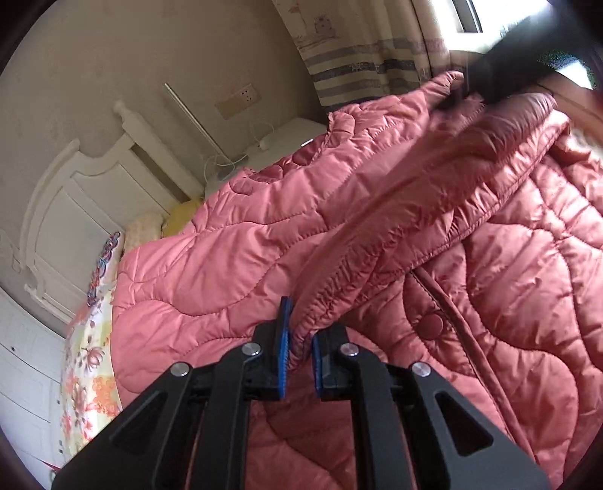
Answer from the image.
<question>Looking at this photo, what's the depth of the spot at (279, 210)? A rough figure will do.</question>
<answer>173 mm</answer>
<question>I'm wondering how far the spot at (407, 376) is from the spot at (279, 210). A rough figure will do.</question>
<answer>141 mm</answer>
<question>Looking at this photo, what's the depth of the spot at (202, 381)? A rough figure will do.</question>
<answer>63 mm</answer>
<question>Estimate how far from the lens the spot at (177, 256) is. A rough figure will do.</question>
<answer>193 mm</answer>
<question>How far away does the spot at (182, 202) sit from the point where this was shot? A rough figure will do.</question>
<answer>922 mm</answer>
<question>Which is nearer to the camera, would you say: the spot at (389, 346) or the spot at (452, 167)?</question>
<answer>the spot at (452, 167)</answer>
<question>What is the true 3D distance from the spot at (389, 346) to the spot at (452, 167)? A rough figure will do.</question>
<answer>95 mm</answer>
